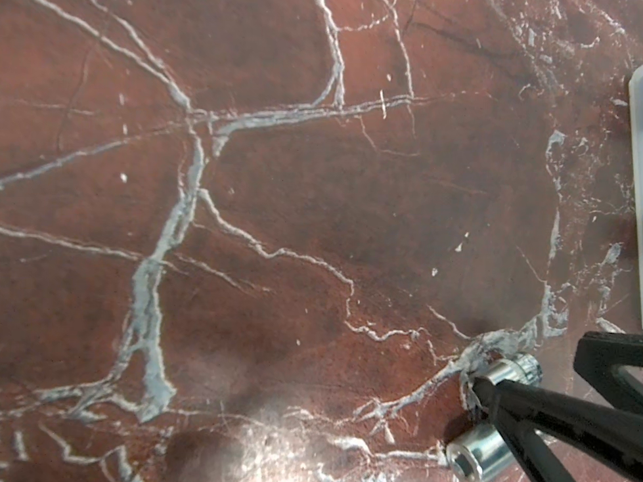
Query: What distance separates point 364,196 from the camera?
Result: 15.7 cm
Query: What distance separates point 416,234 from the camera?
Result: 16.7 cm
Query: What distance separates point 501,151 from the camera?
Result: 19.2 cm
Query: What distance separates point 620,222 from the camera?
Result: 23.0 cm
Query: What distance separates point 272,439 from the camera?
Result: 13.4 cm
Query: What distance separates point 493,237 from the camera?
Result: 18.7 cm
